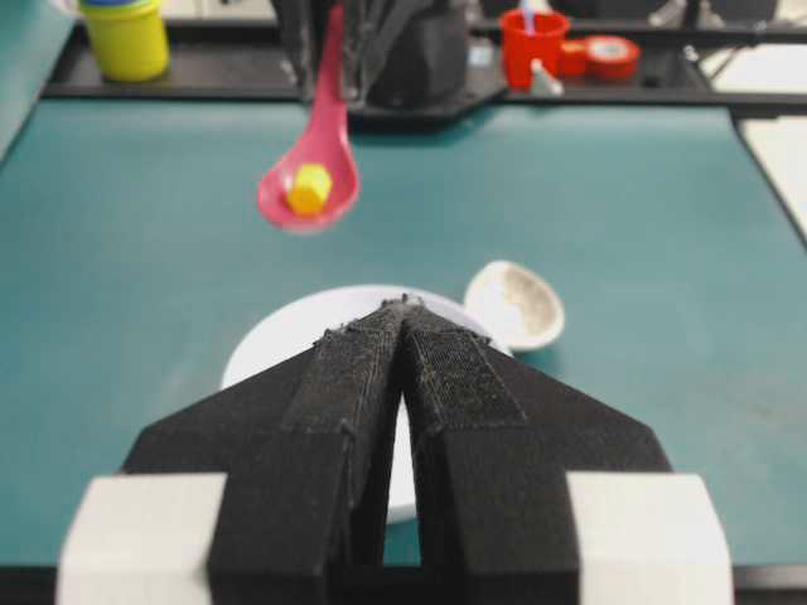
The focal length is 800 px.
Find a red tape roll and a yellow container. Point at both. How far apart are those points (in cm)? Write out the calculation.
Red tape roll: pixel (612, 57), depth ~ 86.6 cm
Yellow container: pixel (124, 35), depth ~ 79.9 cm
Difference across the image ~ 50.6 cm
Depth difference = 86.6 - 79.9 = 6.7 cm
Total distance = sqrt(difference across the image**2 + depth difference**2) = sqrt(50.6**2 + 6.7**2) = 51.0 cm
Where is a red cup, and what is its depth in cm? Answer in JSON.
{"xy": [532, 43], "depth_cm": 82.1}
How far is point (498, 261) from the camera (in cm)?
59.9
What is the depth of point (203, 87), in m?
0.806
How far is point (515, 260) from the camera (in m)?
0.607
